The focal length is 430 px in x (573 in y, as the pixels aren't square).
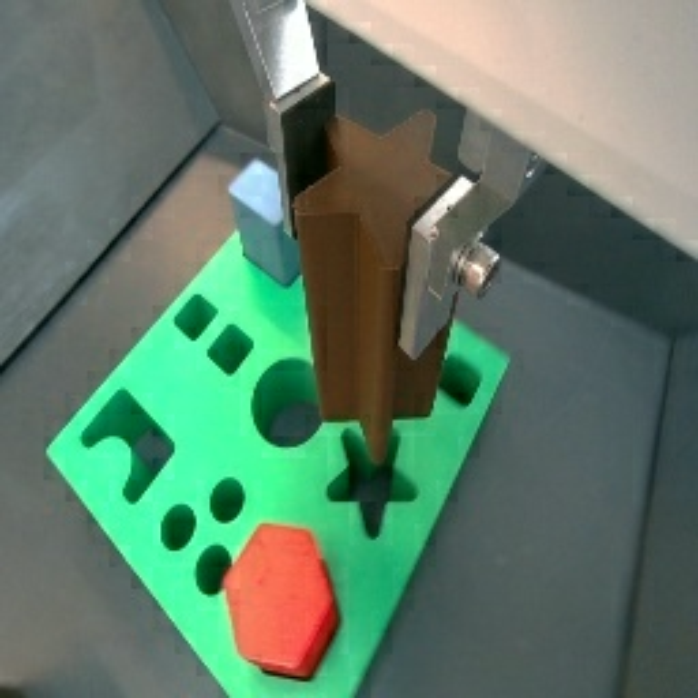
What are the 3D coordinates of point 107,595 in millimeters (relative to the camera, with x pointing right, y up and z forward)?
(-163, -129, 293)

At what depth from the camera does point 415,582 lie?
0.29 metres

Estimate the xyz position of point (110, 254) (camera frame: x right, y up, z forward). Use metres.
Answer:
(-0.234, 0.072, 0.429)

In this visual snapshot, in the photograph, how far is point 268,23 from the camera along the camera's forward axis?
0.12 meters

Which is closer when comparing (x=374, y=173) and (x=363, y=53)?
(x=374, y=173)

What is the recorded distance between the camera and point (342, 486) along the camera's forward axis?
283 mm

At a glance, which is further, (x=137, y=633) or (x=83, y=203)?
(x=83, y=203)

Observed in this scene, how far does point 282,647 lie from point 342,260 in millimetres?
132

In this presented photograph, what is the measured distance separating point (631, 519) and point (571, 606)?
0.07 meters

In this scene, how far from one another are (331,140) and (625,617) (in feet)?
0.97

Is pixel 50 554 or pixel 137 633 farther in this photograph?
pixel 50 554

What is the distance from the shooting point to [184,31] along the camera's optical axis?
1.549ft

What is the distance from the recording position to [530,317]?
37.6 cm

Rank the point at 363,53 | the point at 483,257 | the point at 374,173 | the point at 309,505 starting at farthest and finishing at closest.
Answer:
the point at 363,53, the point at 309,505, the point at 374,173, the point at 483,257

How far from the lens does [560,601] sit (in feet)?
0.92

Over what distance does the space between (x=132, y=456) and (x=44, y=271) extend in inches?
8.13

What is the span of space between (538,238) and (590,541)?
0.19 metres

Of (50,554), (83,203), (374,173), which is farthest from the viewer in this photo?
(83,203)

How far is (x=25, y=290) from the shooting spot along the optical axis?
0.39 m

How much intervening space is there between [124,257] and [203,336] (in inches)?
6.62

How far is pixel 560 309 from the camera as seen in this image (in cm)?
37.9

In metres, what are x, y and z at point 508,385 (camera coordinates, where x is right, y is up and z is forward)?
(0.138, -0.023, 0.349)

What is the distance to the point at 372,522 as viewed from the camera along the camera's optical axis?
283mm
